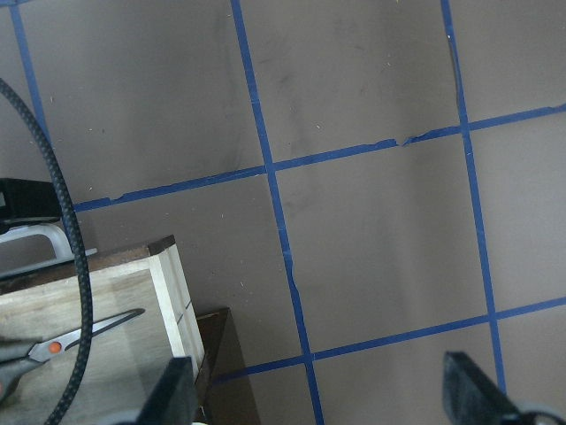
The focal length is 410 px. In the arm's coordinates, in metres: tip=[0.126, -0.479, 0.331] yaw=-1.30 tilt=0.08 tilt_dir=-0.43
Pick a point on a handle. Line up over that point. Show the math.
Handle: pixel (12, 369)
Going straight down, the gripper lands at: (283, 250)
Gap right in the image ~ -0.237 m
Gap up in the image ~ -0.079 m
Image right, in the arm's axes = (cos(yaw), sin(yaw)) = (cos(-1.30), sin(-1.30)) = (0.267, -0.964)
Image up, in the arm's axes = (-sin(yaw), cos(yaw)) = (0.964, 0.267)
Move = gap right * image right + gap up * image up = -0.237 * (0.267, -0.964) + (-0.079) * (0.964, 0.267) = (-0.139, 0.207) m
Goal = tip + move = (0.126, -0.479) + (-0.139, 0.207) = (-0.013, -0.272) m
Length of the move = sqrt((-0.139)**2 + 0.207**2) = 0.249 m
Already lined up (within 0.02 m)? 0.249 >= 0.02, so no
